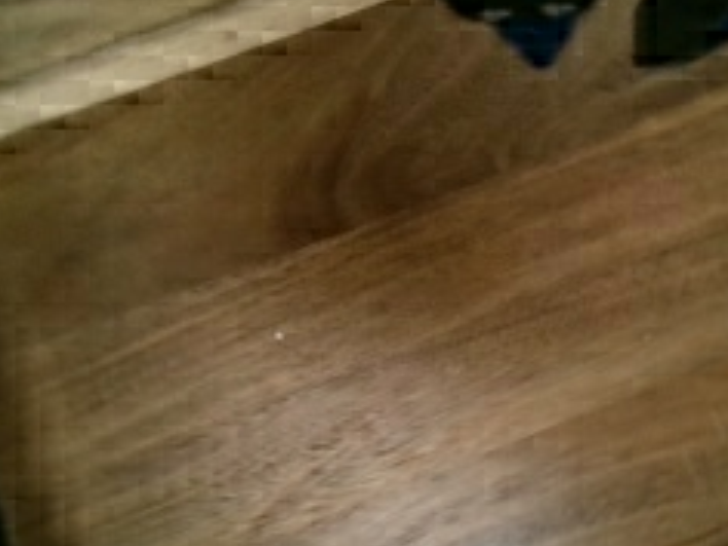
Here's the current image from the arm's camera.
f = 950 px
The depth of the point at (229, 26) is 13.4 inches.
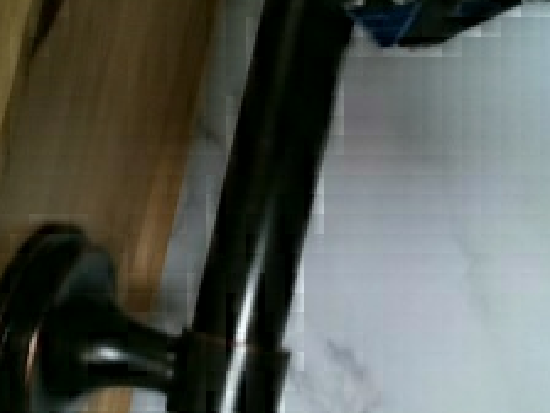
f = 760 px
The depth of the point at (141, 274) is 8.9 inches.
